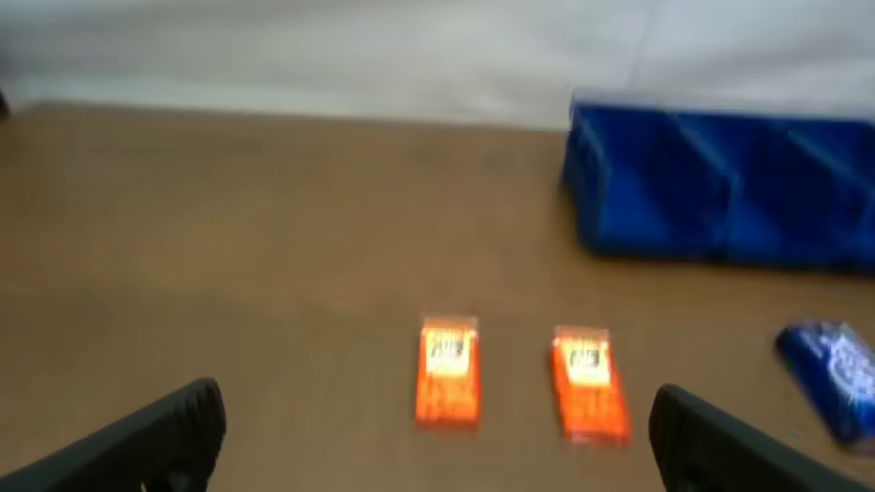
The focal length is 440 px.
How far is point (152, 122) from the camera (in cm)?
55.6
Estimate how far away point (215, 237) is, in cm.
38.5
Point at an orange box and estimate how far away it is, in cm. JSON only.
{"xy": [447, 381], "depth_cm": 26.9}
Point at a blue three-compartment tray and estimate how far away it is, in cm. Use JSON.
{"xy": [733, 186], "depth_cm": 33.1}
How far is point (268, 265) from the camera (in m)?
0.359
